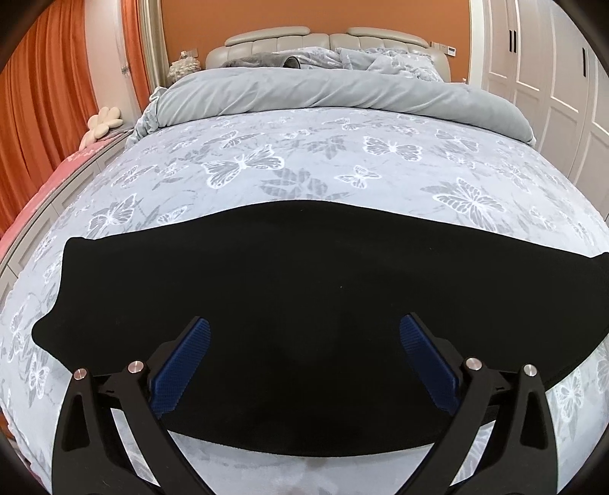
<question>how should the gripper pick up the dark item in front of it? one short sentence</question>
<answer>Pinch a loose edge of the black cloth and lift it slowly so it doesn't drag the bedding along.</answer>
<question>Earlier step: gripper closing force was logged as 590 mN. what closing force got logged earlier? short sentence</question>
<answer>The logged closing force was 590 mN.</answer>
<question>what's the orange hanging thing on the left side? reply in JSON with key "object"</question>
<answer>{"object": "curtain"}</answer>
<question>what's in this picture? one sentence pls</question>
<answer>A gripper is positioned over a bed with butterfly-patterned bedding and a large black cloth laid across it, with orange curtains on the left and pale cabinets on the right.</answer>
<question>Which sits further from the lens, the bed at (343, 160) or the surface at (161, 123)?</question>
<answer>surface at (161, 123)</answer>
